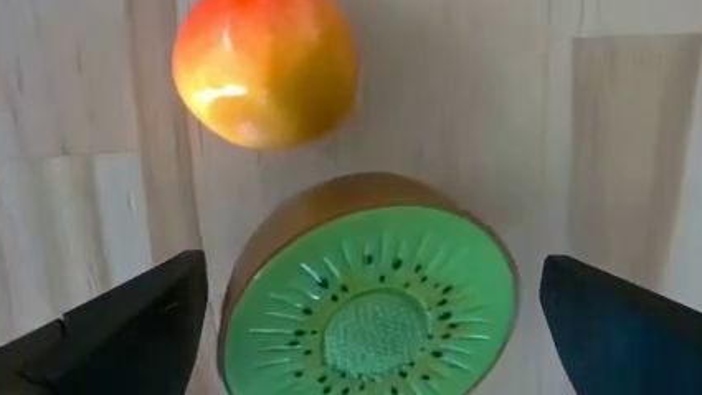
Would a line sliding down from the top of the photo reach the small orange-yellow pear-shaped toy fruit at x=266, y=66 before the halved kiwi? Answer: Yes
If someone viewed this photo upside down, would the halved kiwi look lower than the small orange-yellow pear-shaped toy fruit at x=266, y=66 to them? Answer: No
